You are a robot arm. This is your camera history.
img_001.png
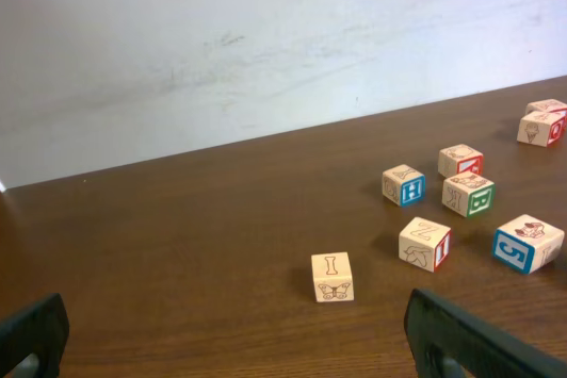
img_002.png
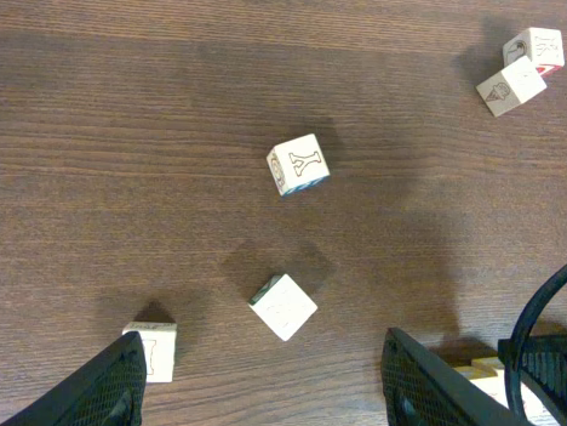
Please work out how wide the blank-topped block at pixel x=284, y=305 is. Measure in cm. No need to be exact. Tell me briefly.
Something like 3 centimetres.
